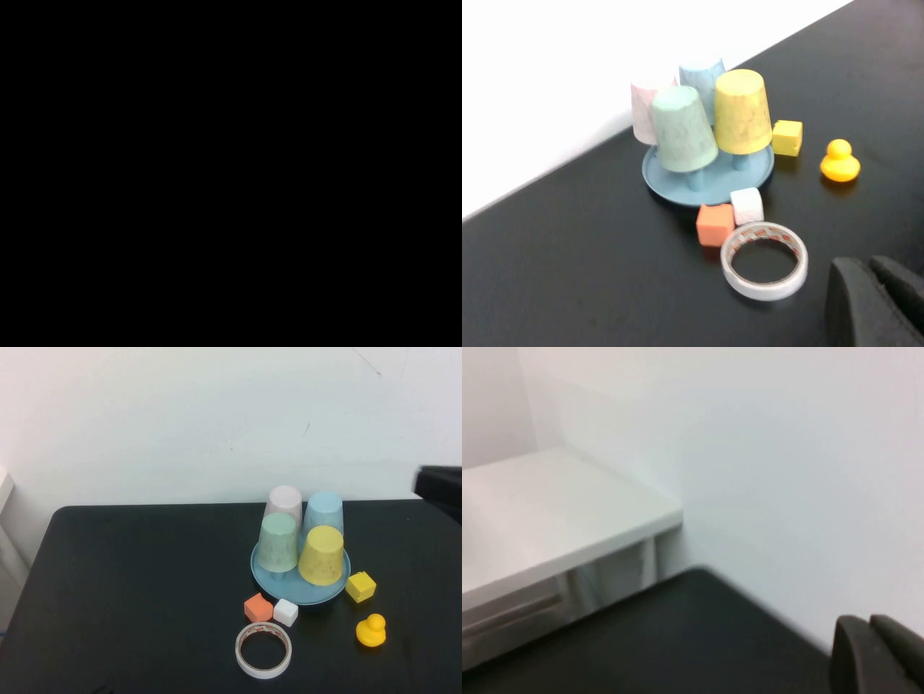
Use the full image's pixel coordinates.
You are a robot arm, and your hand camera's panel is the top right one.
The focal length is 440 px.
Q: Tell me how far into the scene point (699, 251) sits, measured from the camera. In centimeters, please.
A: 52.3 centimeters
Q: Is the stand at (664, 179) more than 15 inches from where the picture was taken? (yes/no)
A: Yes
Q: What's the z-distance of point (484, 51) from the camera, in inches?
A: 21.9 inches
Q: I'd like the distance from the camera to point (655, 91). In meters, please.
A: 0.550 meters
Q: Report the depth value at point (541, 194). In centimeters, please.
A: 64.6 centimeters
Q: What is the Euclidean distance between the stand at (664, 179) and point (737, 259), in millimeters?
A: 180 millimeters
